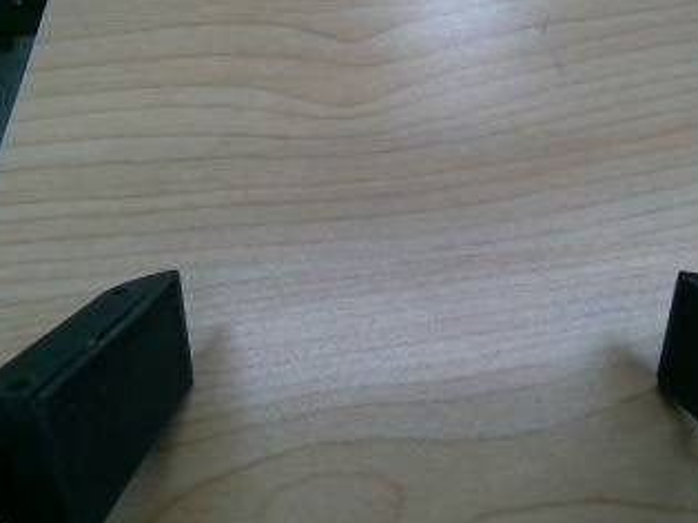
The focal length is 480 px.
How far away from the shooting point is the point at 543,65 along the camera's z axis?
0.426 feet

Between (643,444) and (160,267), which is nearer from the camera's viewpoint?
(643,444)

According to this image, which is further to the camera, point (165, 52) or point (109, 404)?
point (165, 52)

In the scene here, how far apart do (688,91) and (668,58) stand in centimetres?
1.3

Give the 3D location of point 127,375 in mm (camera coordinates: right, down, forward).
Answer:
(-31, 16, 69)

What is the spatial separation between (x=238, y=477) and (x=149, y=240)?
5.6 centimetres

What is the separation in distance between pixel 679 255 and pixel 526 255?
0.113ft

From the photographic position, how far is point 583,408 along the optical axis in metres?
0.090

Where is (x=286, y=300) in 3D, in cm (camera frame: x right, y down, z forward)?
(-1.3, 0.8, 10.3)

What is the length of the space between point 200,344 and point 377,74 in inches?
3.33

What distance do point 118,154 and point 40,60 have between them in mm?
45

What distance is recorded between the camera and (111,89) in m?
0.133

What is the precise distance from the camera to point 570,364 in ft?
0.307

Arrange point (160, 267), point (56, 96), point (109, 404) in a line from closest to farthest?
point (109, 404) → point (160, 267) → point (56, 96)

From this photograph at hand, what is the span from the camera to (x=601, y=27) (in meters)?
0.136

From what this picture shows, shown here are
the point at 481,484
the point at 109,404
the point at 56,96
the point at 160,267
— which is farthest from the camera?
the point at 56,96

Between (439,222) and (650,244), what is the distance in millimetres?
48

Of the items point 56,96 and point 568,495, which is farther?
point 56,96

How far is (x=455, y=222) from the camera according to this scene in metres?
0.110

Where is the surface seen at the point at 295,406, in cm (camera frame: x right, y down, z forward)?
(-1.0, 2.8, 9.4)

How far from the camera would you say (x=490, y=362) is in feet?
0.311

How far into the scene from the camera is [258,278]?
0.106m

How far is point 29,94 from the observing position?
134mm
